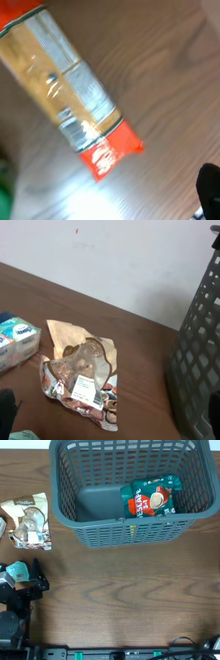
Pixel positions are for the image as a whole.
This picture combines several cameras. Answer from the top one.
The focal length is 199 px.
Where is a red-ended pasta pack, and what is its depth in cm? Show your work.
Position in the image: (53, 86)
Opposite edges: (26, 91), (75, 50)
Size in the image = √((75 − 26)² + (91 − 50)²) = 64 px
Physical size ≈ 8.4 cm
Distance = focal length × physical size ÷ size in the image = 199 × 8.4 ÷ 64 = 26.1 cm
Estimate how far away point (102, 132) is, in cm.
27.6
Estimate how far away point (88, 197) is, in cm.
31.9
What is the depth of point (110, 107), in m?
0.278
